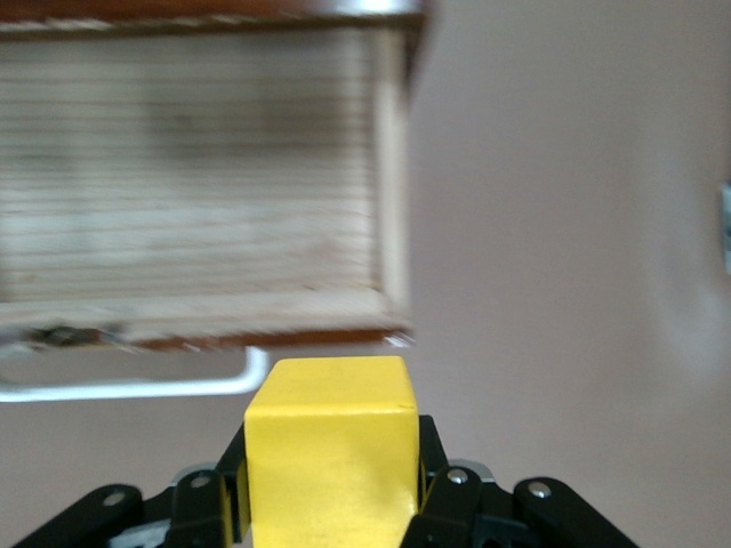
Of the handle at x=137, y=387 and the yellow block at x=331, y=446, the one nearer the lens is the yellow block.
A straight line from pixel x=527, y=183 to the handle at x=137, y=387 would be 344mm long.
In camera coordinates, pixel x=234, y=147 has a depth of 275mm.
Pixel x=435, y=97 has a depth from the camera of 393mm.
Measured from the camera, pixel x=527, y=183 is 397mm away.
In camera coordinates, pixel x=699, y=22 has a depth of 398mm.
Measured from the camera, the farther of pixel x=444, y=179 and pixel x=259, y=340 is pixel x=444, y=179.
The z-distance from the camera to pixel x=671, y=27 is 397mm.
